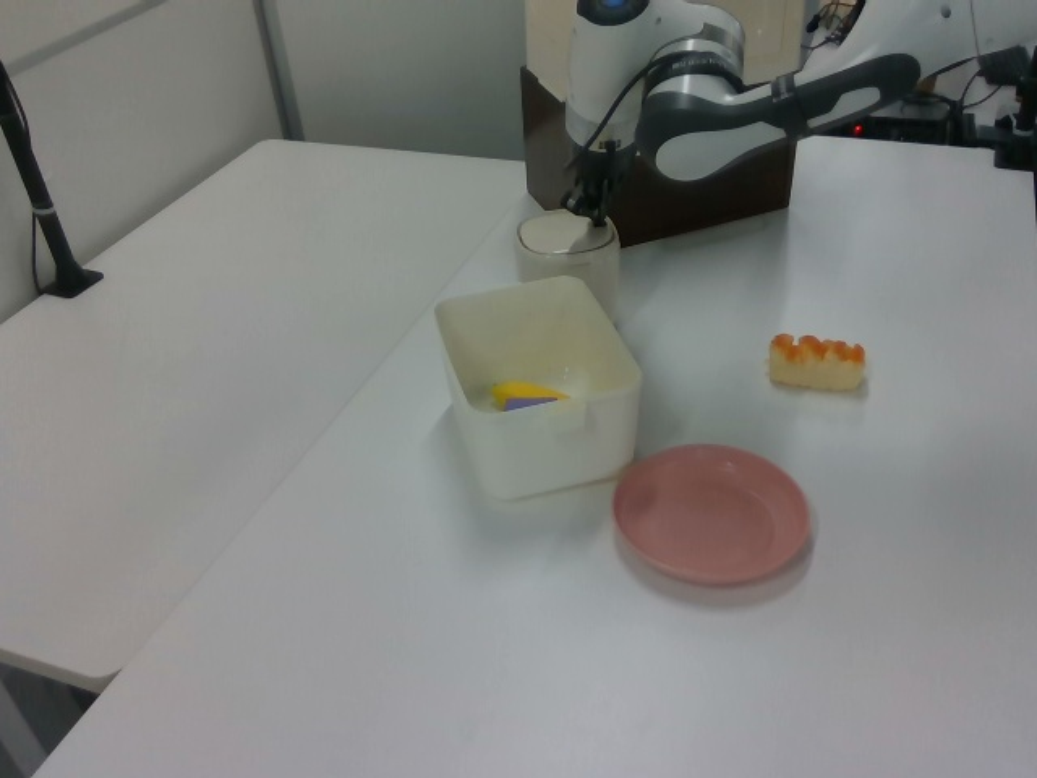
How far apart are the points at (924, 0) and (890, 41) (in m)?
0.042
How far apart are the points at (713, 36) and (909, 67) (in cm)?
19.1
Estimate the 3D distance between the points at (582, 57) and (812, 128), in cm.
23.5
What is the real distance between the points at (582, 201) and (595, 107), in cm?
16.3
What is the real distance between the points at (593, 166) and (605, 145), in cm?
4.9
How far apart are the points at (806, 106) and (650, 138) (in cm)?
14.6
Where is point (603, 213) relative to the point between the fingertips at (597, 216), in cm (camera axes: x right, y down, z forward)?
0.7, -0.2, -1.3
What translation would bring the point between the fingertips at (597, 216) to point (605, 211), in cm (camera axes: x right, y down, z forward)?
0.9, -0.3, -1.9
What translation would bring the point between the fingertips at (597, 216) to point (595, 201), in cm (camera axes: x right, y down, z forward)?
-0.6, -0.9, -5.2
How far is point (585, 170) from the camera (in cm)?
114.2
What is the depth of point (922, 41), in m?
0.866
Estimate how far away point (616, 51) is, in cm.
95.8
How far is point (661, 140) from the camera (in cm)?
94.7
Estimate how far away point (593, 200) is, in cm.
122.6
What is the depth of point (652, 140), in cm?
95.6
